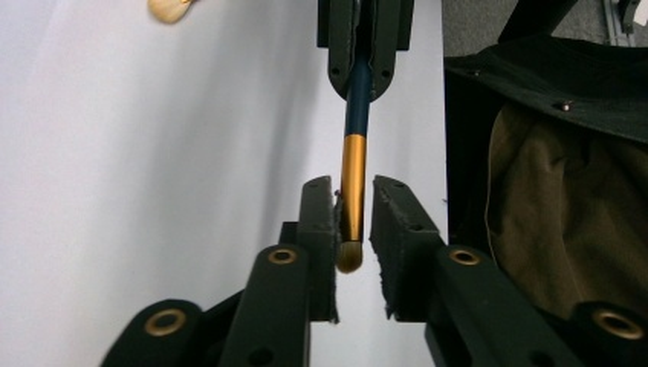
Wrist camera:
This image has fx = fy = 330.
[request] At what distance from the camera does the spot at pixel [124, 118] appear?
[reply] Roughly 20.5 cm.
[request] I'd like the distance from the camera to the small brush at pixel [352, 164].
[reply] Around 9.8 cm.
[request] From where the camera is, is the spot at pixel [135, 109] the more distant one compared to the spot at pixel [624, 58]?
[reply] no
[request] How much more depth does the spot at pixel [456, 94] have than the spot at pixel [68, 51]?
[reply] Estimated 14.0 cm.
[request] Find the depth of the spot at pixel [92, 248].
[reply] I'd say 18.5 cm.
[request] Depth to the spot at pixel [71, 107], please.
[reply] Approximately 20.4 cm.
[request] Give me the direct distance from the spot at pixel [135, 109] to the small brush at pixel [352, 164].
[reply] Approximately 17.2 cm.
